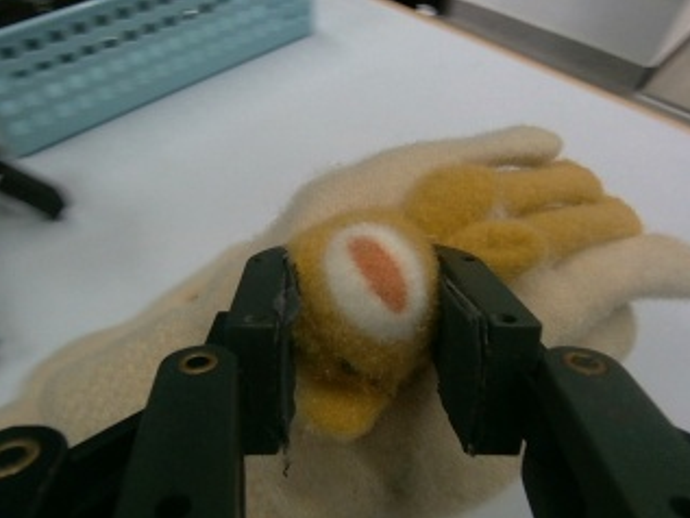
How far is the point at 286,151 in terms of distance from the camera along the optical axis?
1.071ft

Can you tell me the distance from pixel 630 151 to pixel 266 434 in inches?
14.10

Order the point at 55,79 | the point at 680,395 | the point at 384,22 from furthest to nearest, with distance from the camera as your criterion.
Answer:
the point at 384,22 → the point at 55,79 → the point at 680,395

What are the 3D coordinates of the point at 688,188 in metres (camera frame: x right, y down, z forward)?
(0.225, -0.047, 0.321)

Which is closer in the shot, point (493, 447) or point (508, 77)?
point (493, 447)

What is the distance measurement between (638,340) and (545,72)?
247mm

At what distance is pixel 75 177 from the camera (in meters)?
0.304

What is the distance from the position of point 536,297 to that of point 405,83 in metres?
0.305

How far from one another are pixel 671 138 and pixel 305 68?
0.919ft

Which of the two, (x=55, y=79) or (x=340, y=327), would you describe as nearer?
(x=340, y=327)

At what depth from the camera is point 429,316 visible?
9.1cm

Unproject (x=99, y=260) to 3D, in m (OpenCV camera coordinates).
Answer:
(-0.142, 0.001, 0.264)

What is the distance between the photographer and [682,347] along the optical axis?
24.9 centimetres

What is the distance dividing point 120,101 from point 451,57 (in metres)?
0.271

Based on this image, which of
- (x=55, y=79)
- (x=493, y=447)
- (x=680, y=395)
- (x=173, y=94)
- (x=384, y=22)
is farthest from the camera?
(x=384, y=22)

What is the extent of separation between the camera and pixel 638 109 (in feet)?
1.225

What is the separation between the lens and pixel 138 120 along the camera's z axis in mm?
343

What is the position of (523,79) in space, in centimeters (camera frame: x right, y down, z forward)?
(14.5, -14.7, 39.3)

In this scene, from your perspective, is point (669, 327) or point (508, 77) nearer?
point (669, 327)

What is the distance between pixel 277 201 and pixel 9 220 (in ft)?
0.541

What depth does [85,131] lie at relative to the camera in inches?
13.11

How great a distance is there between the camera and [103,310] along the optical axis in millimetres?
244

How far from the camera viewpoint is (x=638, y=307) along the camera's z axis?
263mm
